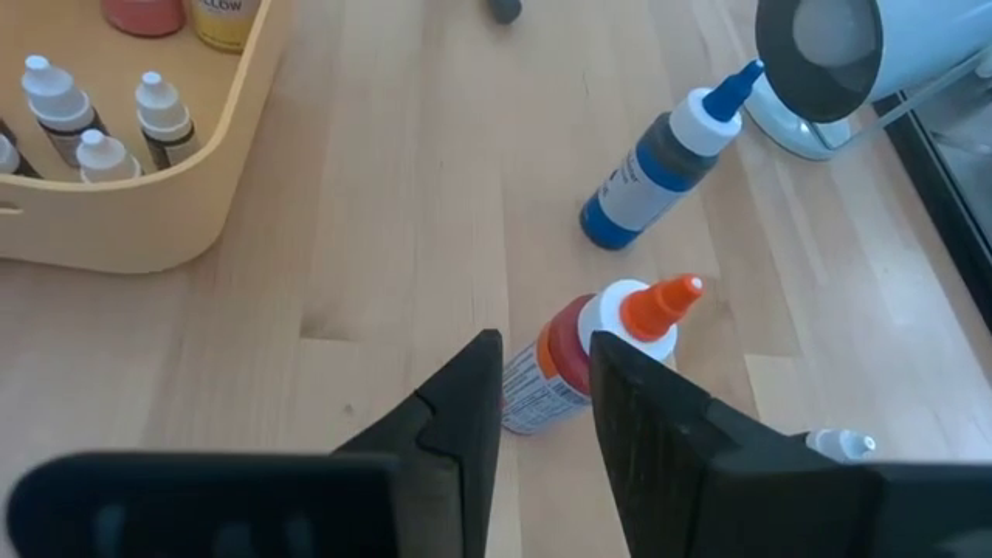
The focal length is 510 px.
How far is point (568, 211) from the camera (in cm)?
28.4
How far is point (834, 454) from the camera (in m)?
0.224
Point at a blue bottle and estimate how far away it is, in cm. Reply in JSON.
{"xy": [673, 155], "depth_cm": 21.9}
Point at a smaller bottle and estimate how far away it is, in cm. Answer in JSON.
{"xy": [109, 163], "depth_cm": 16.7}
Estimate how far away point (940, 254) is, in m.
0.396
